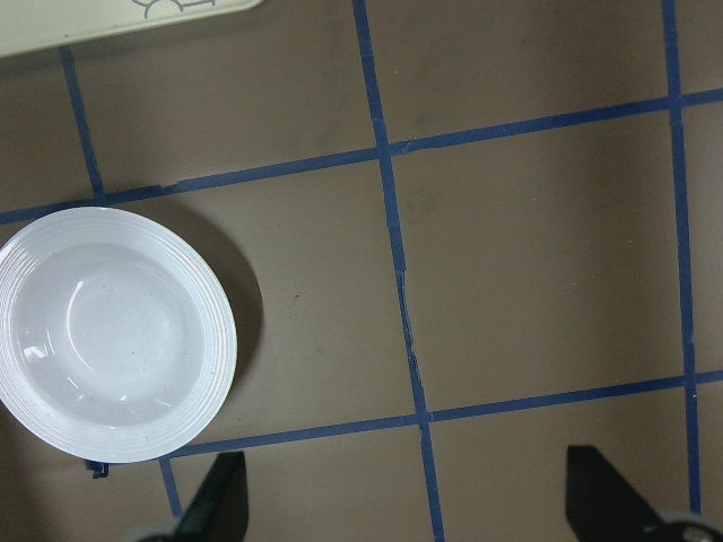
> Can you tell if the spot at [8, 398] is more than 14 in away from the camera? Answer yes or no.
yes
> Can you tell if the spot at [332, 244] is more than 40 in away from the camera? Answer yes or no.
no
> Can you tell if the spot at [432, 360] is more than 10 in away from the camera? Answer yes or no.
yes
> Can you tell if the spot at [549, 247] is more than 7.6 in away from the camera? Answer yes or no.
yes
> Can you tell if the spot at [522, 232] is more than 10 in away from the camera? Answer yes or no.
yes
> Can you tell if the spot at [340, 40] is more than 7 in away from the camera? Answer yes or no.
yes
